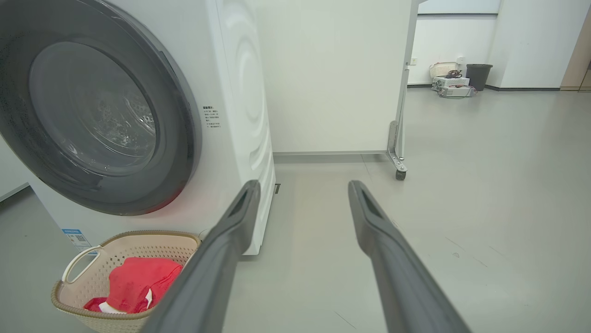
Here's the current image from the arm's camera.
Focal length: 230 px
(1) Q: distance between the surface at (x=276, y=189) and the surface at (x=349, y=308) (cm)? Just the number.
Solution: 60.7
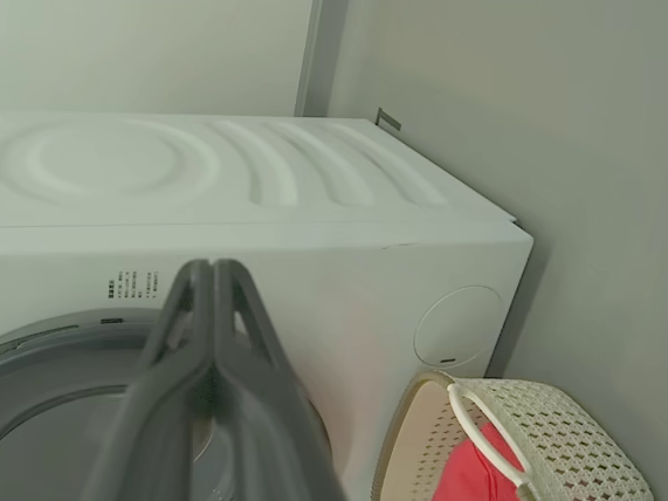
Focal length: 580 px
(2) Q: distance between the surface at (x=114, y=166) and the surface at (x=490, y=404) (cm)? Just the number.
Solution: 46.7
